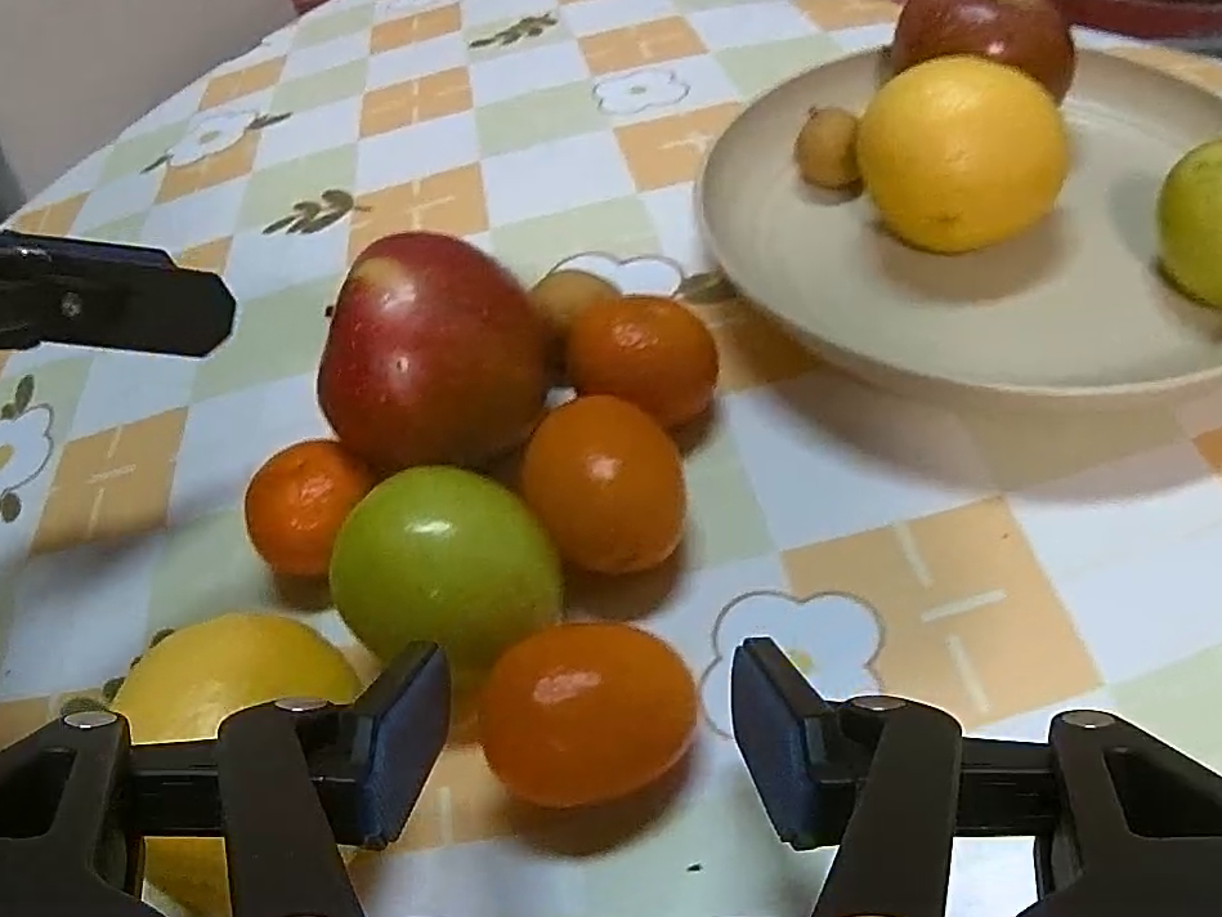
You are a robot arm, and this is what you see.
> If the photo were read like a map with north at the top, which of the green apple at (443, 566) or the red apple at (430, 353) would be further south?
the green apple
> Turn the image upside down: which of the green apple at (443, 566) or the orange fruit at (591, 727) would now appear lower?
the green apple
